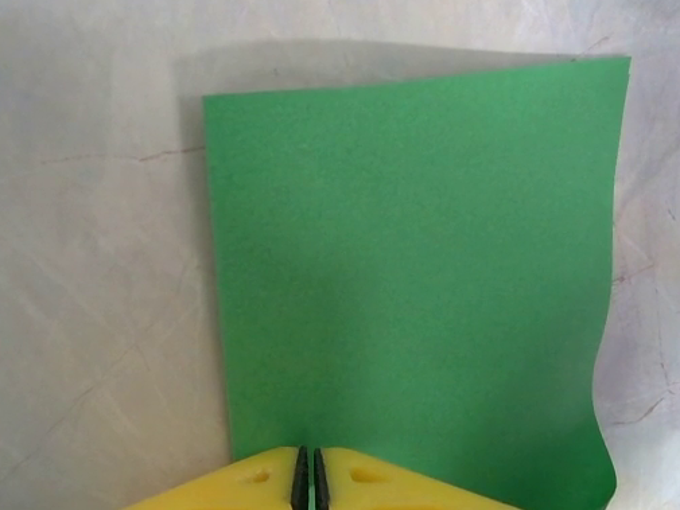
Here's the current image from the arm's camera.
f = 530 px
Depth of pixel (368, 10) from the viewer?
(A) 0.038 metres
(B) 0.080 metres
(B)
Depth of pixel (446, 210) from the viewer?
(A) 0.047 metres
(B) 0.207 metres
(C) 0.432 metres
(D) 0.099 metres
(D)
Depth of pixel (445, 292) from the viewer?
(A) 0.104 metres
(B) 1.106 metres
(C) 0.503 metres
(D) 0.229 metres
(A)
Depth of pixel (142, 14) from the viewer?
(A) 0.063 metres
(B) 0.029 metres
(A)
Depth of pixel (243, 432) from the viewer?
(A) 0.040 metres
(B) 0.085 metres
(B)
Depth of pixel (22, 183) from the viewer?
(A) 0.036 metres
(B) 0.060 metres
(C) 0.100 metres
(B)
